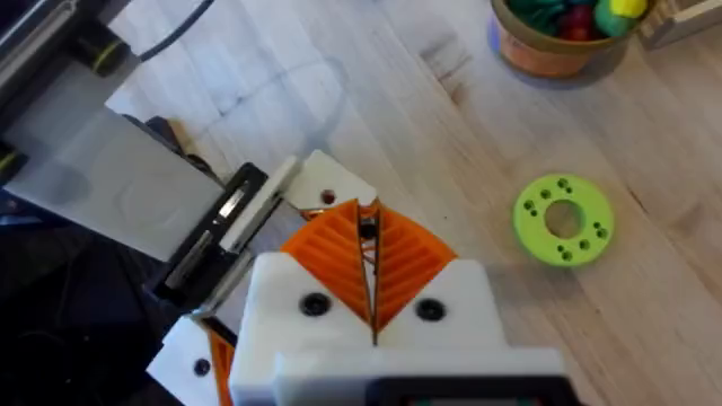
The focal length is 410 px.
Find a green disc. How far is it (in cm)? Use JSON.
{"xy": [572, 252], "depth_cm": 38.4}
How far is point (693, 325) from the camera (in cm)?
37.9
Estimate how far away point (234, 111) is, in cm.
47.3
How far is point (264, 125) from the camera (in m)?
0.465
